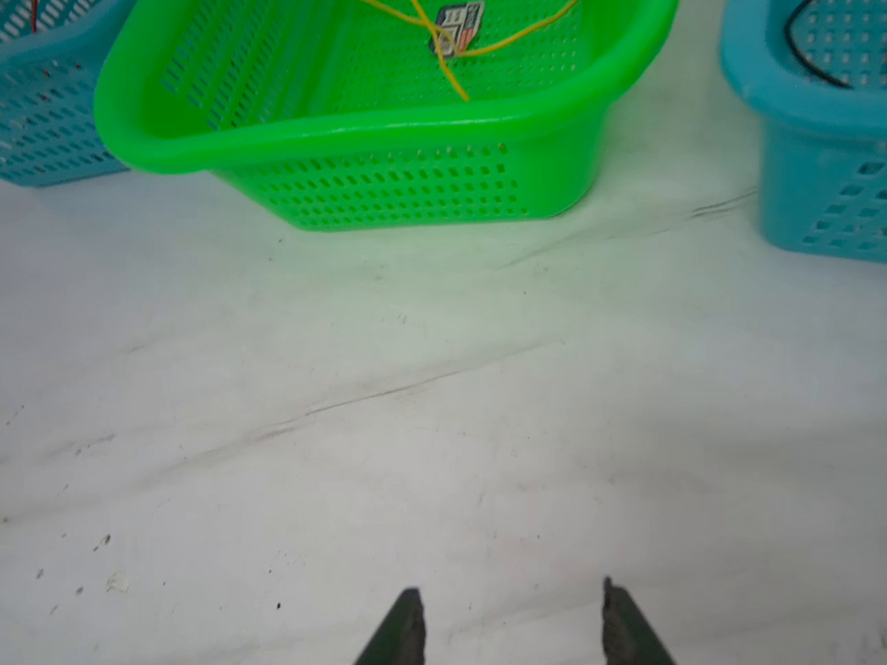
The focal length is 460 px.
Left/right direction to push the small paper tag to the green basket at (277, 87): left.
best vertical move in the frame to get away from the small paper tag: down
